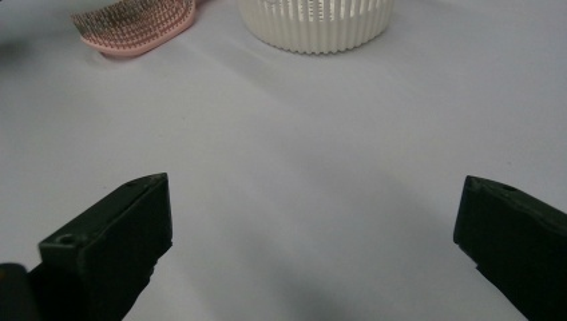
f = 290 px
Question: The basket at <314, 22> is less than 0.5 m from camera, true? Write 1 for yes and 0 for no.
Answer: 1

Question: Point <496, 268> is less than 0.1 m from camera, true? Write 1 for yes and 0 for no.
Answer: 1

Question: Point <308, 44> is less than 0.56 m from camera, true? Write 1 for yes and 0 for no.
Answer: 1

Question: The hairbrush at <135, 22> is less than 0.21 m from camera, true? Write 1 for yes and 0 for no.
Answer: 0

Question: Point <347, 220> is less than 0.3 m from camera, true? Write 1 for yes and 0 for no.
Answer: 1

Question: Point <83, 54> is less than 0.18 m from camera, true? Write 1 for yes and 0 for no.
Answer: 0

